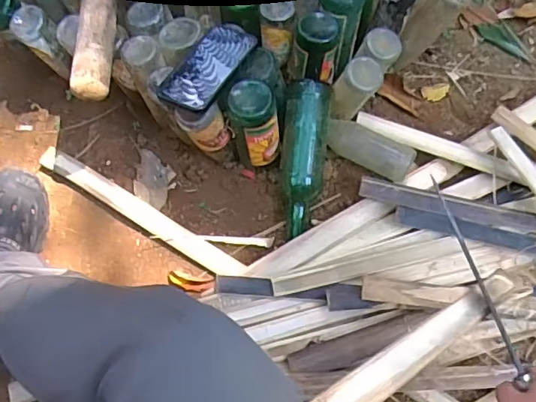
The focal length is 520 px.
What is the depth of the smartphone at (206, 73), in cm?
75.7
